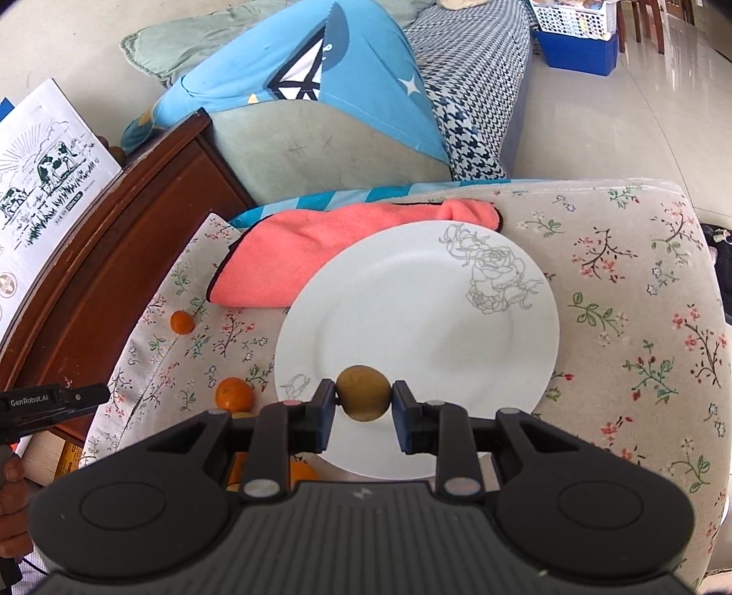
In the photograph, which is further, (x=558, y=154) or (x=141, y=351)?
(x=558, y=154)

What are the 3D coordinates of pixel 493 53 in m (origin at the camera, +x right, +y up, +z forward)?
(0.313, 0.598, 0.591)

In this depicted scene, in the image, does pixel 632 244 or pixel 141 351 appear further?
pixel 141 351

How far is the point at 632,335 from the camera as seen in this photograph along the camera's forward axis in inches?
6.80

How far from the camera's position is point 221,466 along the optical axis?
2.84 inches

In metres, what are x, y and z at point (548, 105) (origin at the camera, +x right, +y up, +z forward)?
(0.692, 0.745, 0.955)

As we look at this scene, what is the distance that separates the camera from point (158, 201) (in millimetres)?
381

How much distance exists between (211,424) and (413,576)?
63 mm

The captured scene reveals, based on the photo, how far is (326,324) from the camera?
27.2 cm

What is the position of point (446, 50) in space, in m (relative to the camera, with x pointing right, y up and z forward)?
(0.174, 0.525, 0.534)

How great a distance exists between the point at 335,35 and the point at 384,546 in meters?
0.363

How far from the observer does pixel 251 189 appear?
0.505 meters

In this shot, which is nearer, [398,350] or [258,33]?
[398,350]

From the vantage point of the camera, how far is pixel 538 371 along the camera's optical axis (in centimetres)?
17.7

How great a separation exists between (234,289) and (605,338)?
33.1 cm

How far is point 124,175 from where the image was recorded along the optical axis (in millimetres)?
343

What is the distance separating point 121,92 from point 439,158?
746 millimetres

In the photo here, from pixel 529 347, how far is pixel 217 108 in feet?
1.528

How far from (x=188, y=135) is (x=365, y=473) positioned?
0.461 m

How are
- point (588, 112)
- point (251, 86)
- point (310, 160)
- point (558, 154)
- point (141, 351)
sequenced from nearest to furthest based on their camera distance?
1. point (251, 86)
2. point (141, 351)
3. point (310, 160)
4. point (558, 154)
5. point (588, 112)

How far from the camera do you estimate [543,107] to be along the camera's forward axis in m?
0.955

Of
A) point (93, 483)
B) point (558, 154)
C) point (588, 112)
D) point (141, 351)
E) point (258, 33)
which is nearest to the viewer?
point (93, 483)

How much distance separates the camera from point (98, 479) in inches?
1.84
